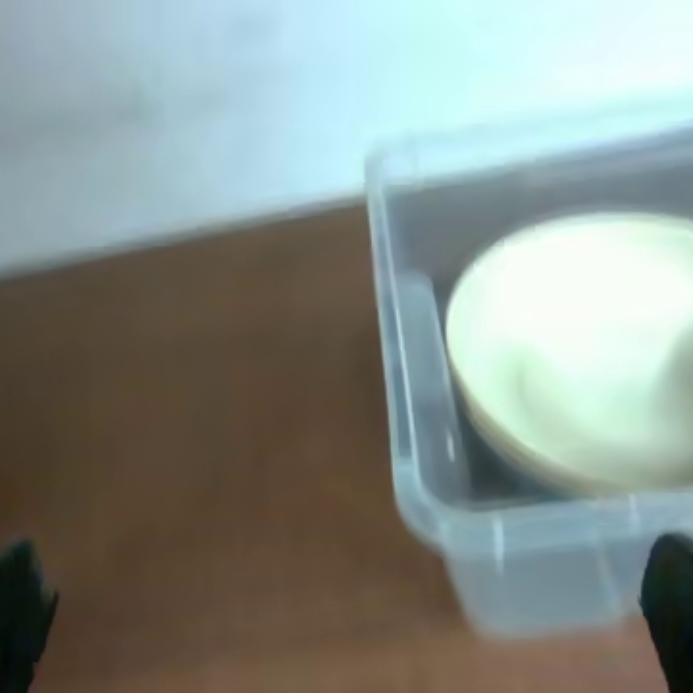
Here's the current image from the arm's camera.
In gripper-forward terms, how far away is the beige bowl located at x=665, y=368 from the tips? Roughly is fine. 25 centimeters.
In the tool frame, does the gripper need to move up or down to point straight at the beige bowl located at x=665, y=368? Down.
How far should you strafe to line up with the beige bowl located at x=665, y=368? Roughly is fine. 18 centimeters right.
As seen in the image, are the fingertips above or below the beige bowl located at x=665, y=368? Below.
